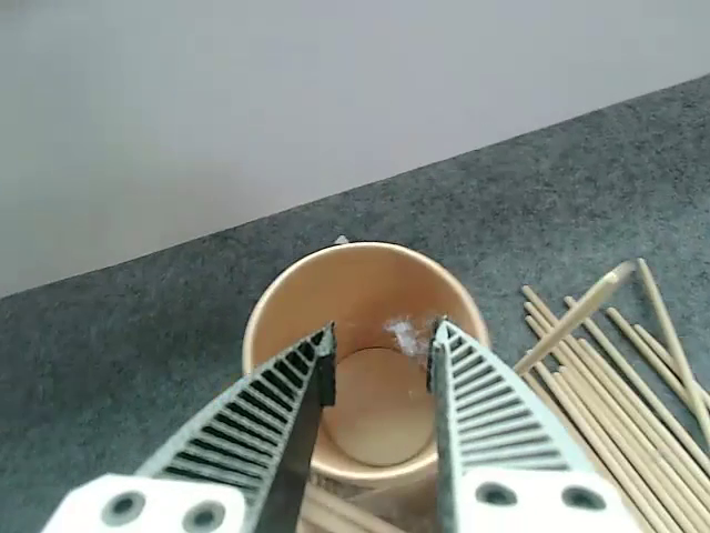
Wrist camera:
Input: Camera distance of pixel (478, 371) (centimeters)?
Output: I'd estimate 11 centimetres.
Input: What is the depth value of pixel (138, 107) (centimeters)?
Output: Looks like 33 centimetres.
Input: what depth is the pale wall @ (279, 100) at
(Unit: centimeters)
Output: It's roughly 35 centimetres from the lens.
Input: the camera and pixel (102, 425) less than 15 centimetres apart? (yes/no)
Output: no
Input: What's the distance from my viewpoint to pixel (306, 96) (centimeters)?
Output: Estimated at 36 centimetres.
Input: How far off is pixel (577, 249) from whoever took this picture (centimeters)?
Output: Depth: 36 centimetres.
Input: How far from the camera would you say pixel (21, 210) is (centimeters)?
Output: Somewhere near 37 centimetres.
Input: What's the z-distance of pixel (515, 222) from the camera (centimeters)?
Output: Roughly 37 centimetres.
